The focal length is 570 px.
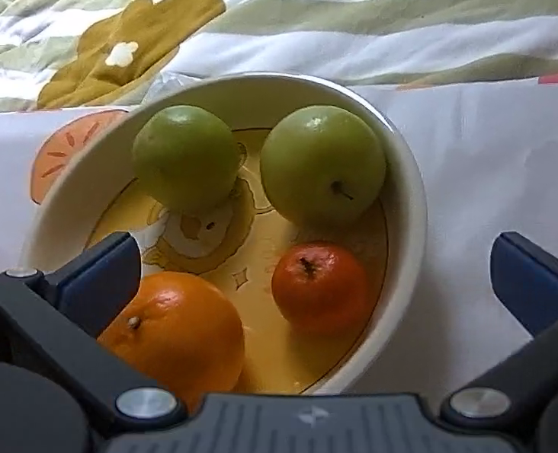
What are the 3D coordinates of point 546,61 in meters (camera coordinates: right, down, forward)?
(0.267, -0.156, 0.504)

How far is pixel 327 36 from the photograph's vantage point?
63.9 centimetres

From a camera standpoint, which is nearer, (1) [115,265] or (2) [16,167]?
(1) [115,265]

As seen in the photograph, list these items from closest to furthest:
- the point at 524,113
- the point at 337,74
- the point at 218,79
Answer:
the point at 524,113
the point at 218,79
the point at 337,74

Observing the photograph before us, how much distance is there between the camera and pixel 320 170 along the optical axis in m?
0.24

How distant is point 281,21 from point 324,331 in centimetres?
53.5

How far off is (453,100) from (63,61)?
0.71 m

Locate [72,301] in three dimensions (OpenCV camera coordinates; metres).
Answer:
(-0.039, 0.015, 0.102)

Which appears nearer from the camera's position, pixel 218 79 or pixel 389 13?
pixel 218 79

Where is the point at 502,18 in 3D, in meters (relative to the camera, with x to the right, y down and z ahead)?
(0.248, -0.223, 0.564)

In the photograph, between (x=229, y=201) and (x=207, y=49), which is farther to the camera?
(x=207, y=49)

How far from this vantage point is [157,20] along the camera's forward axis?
766 mm

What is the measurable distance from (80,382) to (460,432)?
4.6 cm

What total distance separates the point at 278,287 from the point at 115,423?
0.17m

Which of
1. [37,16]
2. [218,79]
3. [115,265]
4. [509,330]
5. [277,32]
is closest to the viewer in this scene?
[115,265]

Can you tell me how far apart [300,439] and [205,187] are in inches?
8.84

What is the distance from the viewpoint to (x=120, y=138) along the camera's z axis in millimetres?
314

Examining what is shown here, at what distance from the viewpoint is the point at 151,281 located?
22.2 centimetres

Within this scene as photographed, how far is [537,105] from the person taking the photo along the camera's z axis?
273mm

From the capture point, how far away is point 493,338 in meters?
0.22

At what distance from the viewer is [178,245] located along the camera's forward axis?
0.957 ft

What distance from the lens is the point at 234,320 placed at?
0.22 metres

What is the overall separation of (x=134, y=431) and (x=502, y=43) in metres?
0.58
